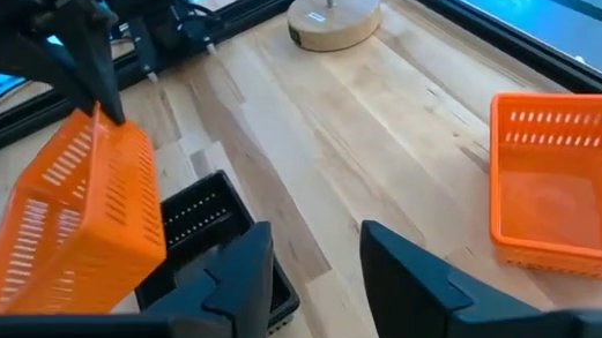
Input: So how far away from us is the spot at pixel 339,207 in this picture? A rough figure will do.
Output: 39 cm
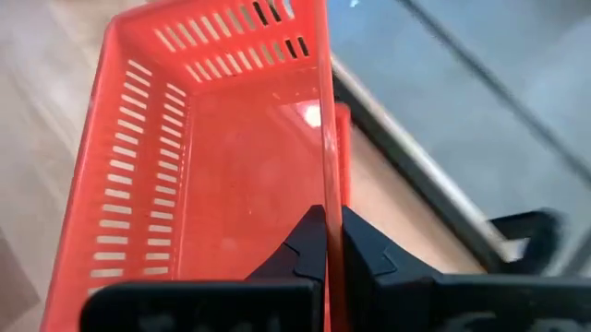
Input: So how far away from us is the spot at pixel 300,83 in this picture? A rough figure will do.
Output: 19 cm
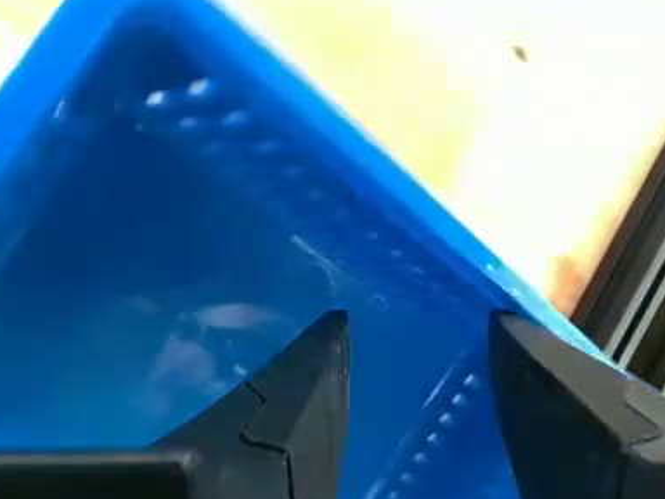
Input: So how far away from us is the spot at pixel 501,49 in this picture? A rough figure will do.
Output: 17 cm
